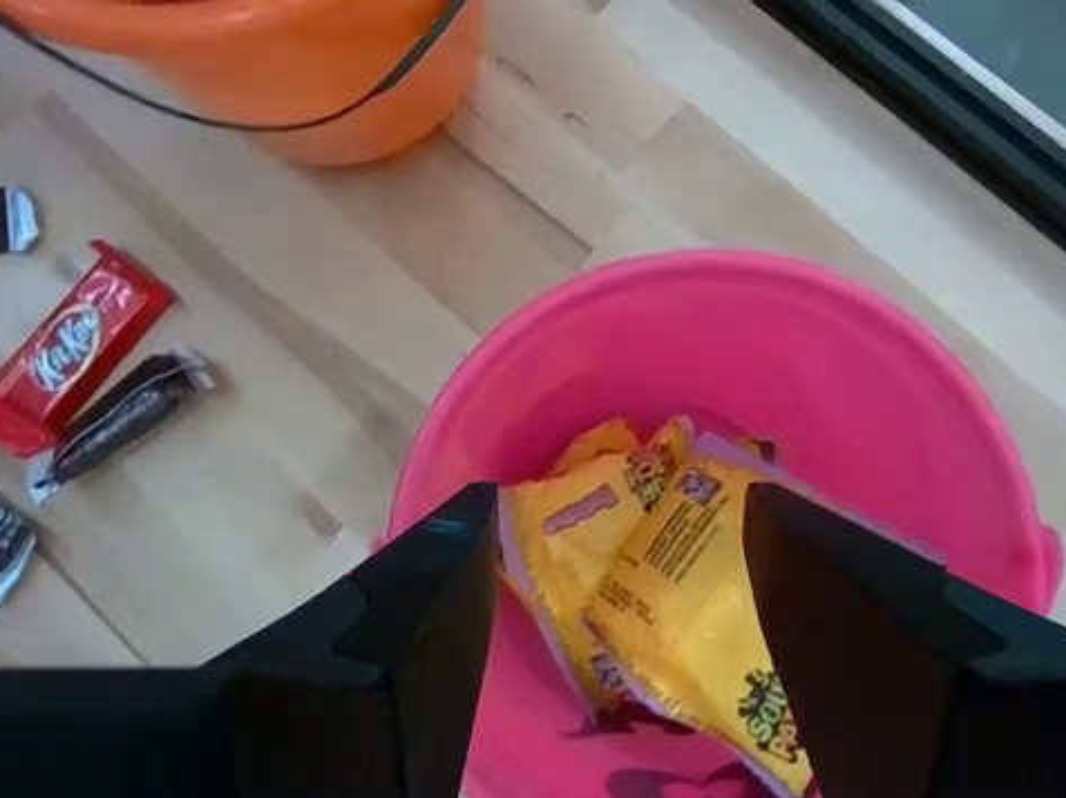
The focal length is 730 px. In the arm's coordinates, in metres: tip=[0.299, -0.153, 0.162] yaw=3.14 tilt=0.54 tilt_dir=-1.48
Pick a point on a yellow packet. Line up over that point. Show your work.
Yellow packet: pixel (671, 615)
Spot straight below the gripper: (627, 527)
Error right in the picture ≈ 0.012 m
Error up in the picture ≈ -0.025 m
Picture right, in the arm's axes = (cos(yaw), sin(yaw)) = (cos(3.14), sin(3.14)) = (-1.000, 0.002)
Picture up, in the arm's axes = (-sin(yaw), cos(yaw)) = (-0.002, -1.000)
Move = error right × picture right + error up × picture up = 0.012 × (-1.000, 0.002) + (-0.025) × (-0.002, -1.000) = (-0.012, 0.025) m
Target = tip + move = (0.299, -0.153) + (-0.012, 0.025) = (0.287, -0.128) m
Distance to move = √((-0.012)² + 0.025²) = 0.028 m
Lined up before moving (within 0.02 m)? 0.028 ≥ 0.02, so no
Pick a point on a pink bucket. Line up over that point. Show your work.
Pink bucket: pixel (736, 338)
Spot straight below the gripper: (627, 527)
Error right in the picture ≈ 0.029 m
Error up in the picture ≈ 0.051 m
Picture right, in the arm's axes = (cos(yaw), sin(yaw)) = (cos(3.14), sin(3.14)) = (-1.000, 0.002)
Picture up, in the arm's axes = (-sin(yaw), cos(yaw)) = (-0.002, -1.000)
Move = error right × picture right + error up × picture up = 0.029 × (-1.000, 0.002) + 0.051 × (-0.002, -1.000) = (-0.029, -0.051) m
Target = tip + move = (0.299, -0.153) + (-0.029, -0.051) = (0.270, -0.204) m
Distance to move = √((-0.029)² + (-0.051)²) = 0.059 m
Lined up before moving (within 0.02 m)? 0.059 ≥ 0.02, so no
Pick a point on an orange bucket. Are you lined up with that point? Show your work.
Orange bucket: pixel (338, 77)
Spot straight below the gripper: (627, 527)
Error right in the picture ≈ -0.078 m
Error up in the picture ≈ 0.119 m
Picture right, in the arm's axes = (cos(yaw), sin(yaw)) = (cos(3.14), sin(3.14)) = (-1.000, 0.002)
Picture up, in the arm's axes = (-sin(yaw), cos(yaw)) = (-0.002, -1.000)
Move = error right × picture right + error up × picture up = -0.078 × (-1.000, 0.002) + 0.119 × (-0.002, -1.000) = (0.078, -0.119) m
Target = tip + move = (0.299, -0.153) + (0.078, -0.119) = (0.377, -0.272) m
Distance to move = √(0.078² + (-0.119)²) = 0.142 m
Lined up (within 0.02 m)? 0.142 ≥ 0.02, so no
